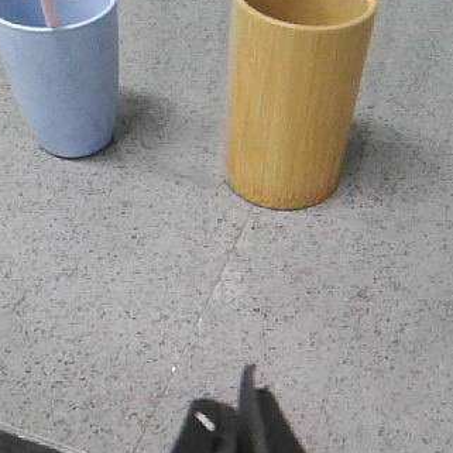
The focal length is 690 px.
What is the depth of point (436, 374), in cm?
37.5
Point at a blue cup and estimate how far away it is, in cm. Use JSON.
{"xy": [64, 67], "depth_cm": 41.9}
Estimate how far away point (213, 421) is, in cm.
10.2
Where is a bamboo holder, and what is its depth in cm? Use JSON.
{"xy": [302, 13], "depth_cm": 43.2}
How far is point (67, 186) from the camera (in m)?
0.468
